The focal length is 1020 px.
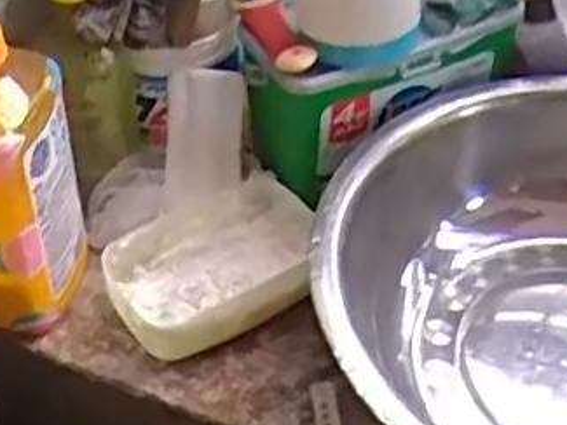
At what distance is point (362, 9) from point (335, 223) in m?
0.22

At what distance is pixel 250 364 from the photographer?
0.67 meters

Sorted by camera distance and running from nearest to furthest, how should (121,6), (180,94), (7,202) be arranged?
1. (7,202)
2. (121,6)
3. (180,94)

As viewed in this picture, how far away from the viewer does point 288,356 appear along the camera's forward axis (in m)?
0.68

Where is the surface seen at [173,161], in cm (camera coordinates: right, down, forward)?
(-8.0, -3.7, 73.9)

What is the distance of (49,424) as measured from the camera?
740 mm

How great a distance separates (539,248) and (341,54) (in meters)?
0.20

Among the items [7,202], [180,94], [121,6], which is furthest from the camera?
[180,94]

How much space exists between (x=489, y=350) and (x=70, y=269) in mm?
284

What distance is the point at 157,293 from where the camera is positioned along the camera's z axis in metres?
0.70

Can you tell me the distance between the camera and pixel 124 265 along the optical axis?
2.308ft

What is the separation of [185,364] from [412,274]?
16.1 centimetres

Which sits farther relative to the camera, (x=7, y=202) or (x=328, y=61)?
(x=328, y=61)

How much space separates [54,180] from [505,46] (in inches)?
13.34

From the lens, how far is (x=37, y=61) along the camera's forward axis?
61.4 cm

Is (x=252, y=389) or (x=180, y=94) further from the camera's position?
(x=180, y=94)

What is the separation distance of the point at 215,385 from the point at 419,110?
23.1 cm

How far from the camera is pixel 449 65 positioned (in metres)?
0.71

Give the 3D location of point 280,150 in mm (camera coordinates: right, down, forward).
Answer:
(-3, -45, 738)

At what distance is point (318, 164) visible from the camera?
0.73m

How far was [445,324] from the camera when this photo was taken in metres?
0.69

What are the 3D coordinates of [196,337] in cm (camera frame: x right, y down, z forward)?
(-5.6, 8.0, 65.2)

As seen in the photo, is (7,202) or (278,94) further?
(278,94)
